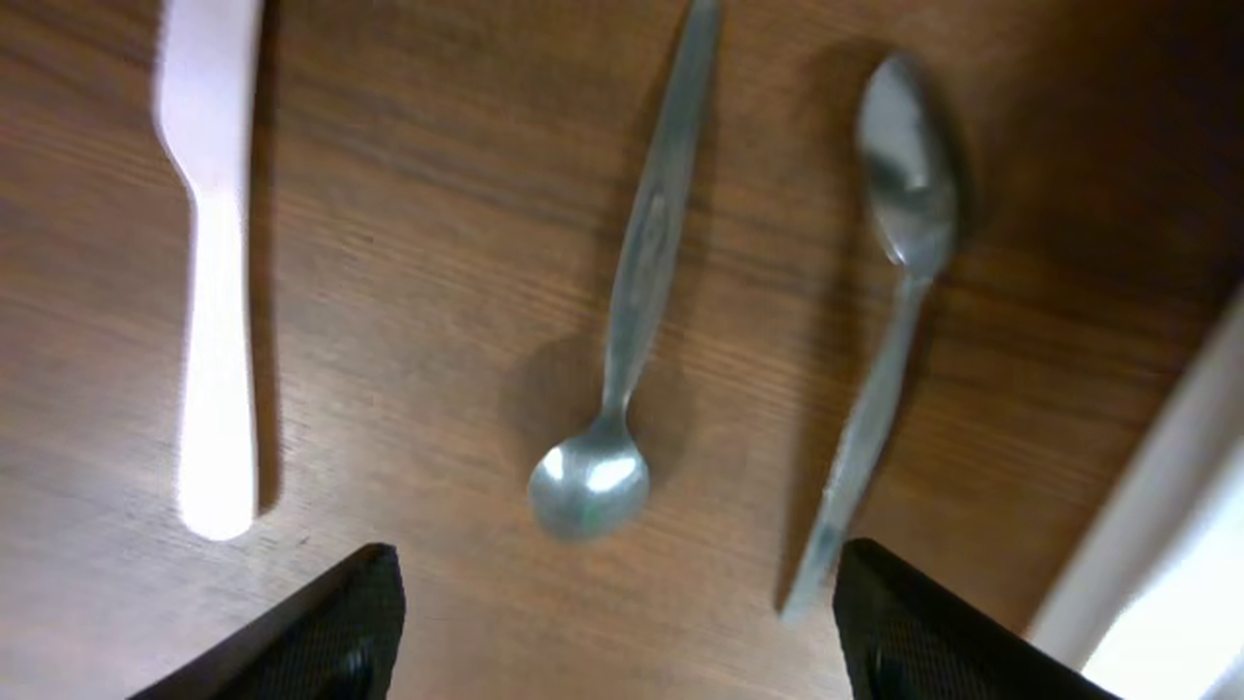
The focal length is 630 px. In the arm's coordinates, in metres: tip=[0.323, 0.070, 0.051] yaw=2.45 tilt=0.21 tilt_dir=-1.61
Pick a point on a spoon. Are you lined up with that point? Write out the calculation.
Spoon: pixel (589, 477)
Where the gripper would land: (654, 417)
Error right in the picture ≈ -0.015 m
Error up in the picture ≈ -0.016 m
Picture right, in the arm's axes = (cos(yaw), sin(yaw)) = (cos(2.45), sin(2.45)) = (-0.770, 0.638)
Picture up, in the arm's axes = (-sin(yaw), cos(yaw)) = (-0.638, -0.770)
Move = error right · picture right + error up · picture up = -0.015 · (-0.770, 0.638) + (-0.016) · (-0.638, -0.770) = (0.022, 0.003) m
Goal = tip + move = (0.323, 0.070) + (0.022, 0.003) = (0.345, 0.073) m
Length of the move = √(0.022² + 0.003²) = 0.022 m
Lined up (within 0.02 m)? 0.022 ≥ 0.02, so no
